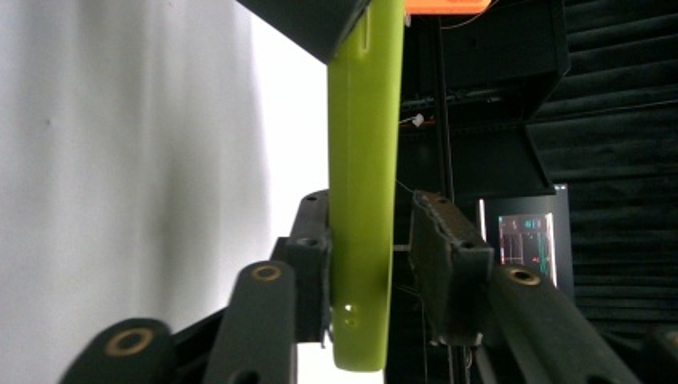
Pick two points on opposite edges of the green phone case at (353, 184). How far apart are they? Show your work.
True span ≈ 1.5 cm
Endpoints: (330, 183), (394, 186)
Apparent span = sqrt((394 - 330)^2 + (186 - 183)^2) = 64 px
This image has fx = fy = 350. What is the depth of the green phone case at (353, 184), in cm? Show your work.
Depth = focal length * true span / apparent span = 350 * 1.5 / 64 = 8.2 cm
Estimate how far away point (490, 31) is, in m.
1.370
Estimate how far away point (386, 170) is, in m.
0.082
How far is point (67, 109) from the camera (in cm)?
9.8
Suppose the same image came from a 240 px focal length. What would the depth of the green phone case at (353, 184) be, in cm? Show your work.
Depth = focal length * true span / apparent span = 240 * 1.5 / 64 = 5.6 cm
